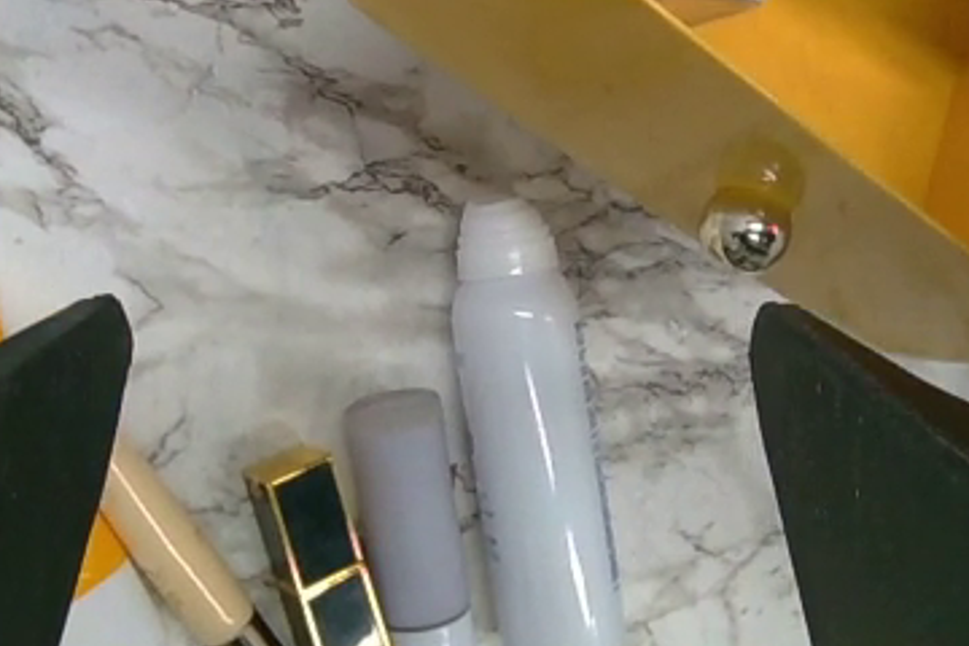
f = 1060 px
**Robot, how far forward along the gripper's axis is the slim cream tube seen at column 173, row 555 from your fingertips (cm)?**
3.3 centimetres

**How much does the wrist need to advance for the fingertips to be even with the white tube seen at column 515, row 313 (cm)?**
11.2 centimetres

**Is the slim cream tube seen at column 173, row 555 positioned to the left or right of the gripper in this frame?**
left

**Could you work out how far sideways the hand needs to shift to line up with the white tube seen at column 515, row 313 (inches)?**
0.7 inches right

